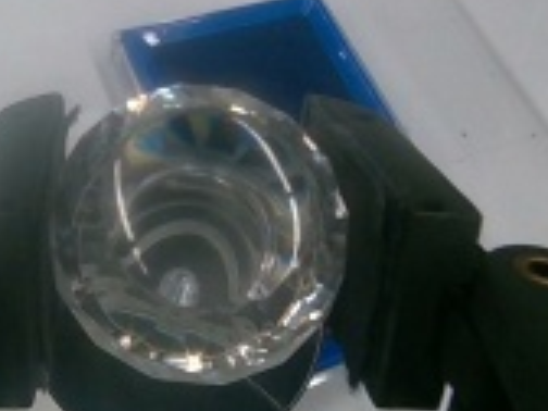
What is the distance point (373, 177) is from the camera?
87 millimetres

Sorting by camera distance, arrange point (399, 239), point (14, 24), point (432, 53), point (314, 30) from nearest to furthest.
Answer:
point (399, 239) → point (14, 24) → point (314, 30) → point (432, 53)

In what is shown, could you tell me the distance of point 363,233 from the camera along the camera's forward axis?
8.8cm

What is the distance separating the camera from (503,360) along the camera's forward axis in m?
0.071

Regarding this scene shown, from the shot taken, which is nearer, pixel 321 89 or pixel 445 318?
pixel 445 318

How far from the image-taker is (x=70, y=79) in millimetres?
252

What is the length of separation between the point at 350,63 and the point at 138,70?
8.1 cm

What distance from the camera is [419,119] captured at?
0.292m

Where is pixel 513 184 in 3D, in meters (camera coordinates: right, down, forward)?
(0.088, -0.009, 0.292)

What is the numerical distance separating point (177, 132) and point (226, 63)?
17.7 centimetres

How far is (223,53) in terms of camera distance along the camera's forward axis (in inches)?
10.22

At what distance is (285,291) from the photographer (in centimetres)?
8.4

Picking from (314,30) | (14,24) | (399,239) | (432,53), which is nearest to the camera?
(399,239)

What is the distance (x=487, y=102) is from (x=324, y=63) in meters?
0.075

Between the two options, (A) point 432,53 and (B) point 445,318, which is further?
(A) point 432,53

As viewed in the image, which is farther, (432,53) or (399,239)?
(432,53)

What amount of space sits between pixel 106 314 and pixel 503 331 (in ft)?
0.128

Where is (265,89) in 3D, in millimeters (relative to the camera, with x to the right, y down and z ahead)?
(-3, -42, 259)

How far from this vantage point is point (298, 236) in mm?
86

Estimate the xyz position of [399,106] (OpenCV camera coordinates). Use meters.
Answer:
(0.048, -0.040, 0.292)

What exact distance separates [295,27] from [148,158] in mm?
200

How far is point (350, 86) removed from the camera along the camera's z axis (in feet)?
0.888
